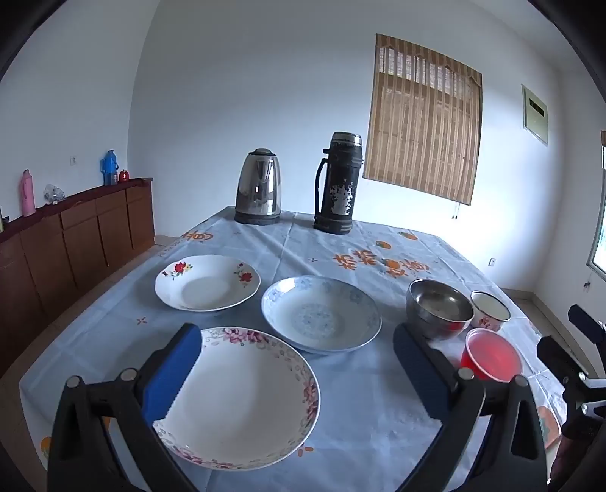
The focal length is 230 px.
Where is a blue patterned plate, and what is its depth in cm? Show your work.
Location: (320, 315)
Endpoints: (261, 305), (381, 325)
Span in pixels = √((381 − 261)² + (325 − 305)²) = 122 px
Actual span ≈ 17.3 cm
Distance = focal length × actual span / span in pixels = 230 × 17.3 / 122 = 32.6 cm
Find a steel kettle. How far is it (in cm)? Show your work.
Location: (260, 187)
Endpoints: (237, 184), (280, 188)
Span in pixels = √((280 − 237)² + (188 − 184)²) = 43 px
Actual span ≈ 14.6 cm
Distance = focal length × actual span / span in pixels = 230 × 14.6 / 43 = 78.1 cm
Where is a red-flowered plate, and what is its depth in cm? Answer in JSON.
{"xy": [209, 282], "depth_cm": 39.7}
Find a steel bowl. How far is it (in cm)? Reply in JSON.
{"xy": [432, 304], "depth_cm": 36.0}
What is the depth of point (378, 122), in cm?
168.3
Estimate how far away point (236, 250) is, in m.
0.543
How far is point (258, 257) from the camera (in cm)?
52.3
